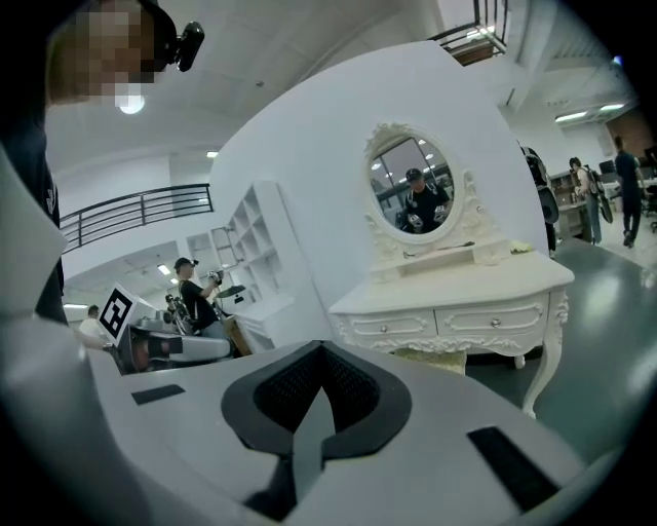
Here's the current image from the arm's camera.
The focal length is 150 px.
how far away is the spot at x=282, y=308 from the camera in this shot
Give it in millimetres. 1177
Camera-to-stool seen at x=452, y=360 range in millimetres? 496
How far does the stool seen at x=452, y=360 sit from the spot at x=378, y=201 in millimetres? 902
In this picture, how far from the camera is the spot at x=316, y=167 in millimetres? 1051
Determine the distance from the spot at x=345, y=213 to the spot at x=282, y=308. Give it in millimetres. 860
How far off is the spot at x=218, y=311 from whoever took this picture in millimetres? 2106
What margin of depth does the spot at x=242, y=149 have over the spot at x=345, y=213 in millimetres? 612
